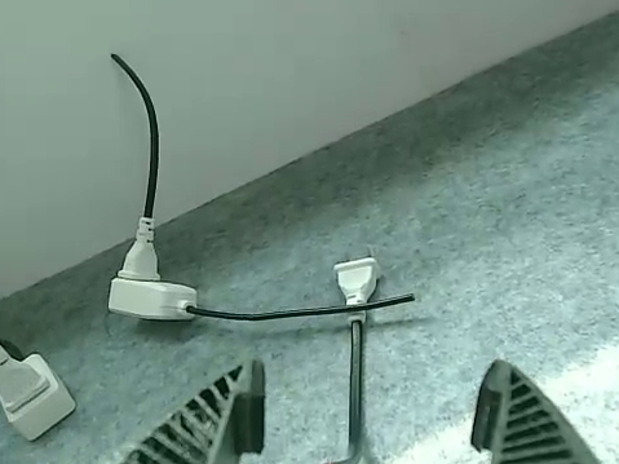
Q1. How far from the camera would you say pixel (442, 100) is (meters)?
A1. 0.453 meters

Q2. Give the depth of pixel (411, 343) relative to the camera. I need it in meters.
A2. 0.266 meters

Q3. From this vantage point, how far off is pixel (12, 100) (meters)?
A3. 0.388 meters

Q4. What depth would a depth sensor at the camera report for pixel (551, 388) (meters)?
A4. 0.222 meters

